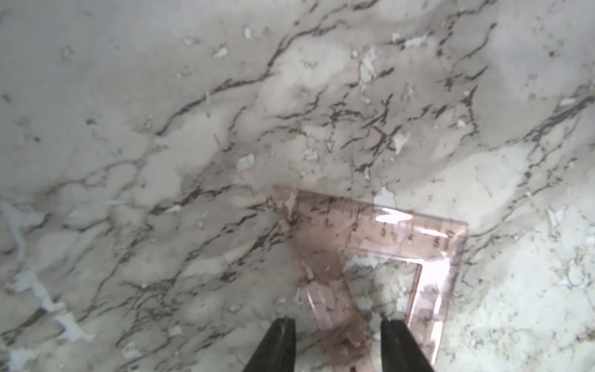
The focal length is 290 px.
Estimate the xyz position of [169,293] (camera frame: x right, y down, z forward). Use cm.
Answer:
(-3.9, 3.1, 9.9)

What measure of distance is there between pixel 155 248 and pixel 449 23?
114mm

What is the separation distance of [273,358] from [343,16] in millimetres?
93

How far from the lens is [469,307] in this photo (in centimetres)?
10.3

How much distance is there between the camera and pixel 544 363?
0.11m

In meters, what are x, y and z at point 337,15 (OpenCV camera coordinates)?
(0.013, -0.049, 0.085)

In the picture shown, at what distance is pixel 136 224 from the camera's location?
0.10 m

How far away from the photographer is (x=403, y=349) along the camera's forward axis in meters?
0.08

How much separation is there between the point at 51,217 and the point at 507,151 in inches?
5.76

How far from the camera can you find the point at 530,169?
94 millimetres

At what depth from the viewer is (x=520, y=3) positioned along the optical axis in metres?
0.08

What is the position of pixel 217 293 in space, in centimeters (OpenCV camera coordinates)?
(-2.5, 3.2, 9.9)

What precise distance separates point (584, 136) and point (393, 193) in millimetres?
76

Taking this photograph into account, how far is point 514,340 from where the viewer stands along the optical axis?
4.19 inches

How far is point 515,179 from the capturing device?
9.5 centimetres

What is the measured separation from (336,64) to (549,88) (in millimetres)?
77

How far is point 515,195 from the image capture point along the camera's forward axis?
96 millimetres
